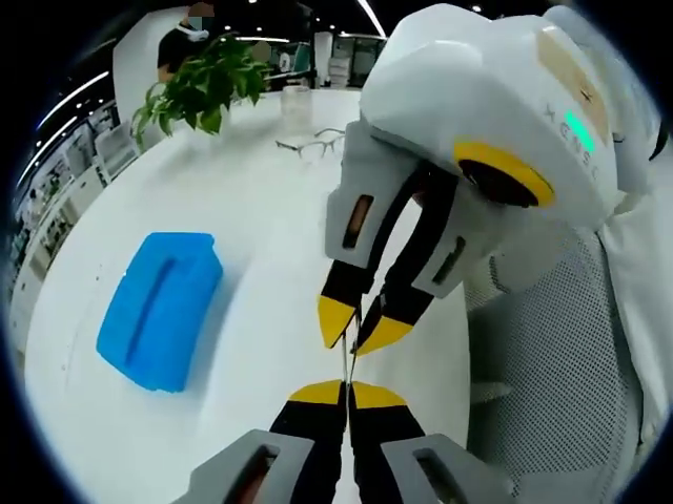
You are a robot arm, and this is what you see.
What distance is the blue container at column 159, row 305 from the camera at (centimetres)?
19.6 centimetres

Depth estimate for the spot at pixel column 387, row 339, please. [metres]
0.130 metres

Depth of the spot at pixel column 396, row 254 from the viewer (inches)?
10.5 inches

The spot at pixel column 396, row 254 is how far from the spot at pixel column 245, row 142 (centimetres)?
51.1 centimetres

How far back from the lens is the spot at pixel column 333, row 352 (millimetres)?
194 millimetres

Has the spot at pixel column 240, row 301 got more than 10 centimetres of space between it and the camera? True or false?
True

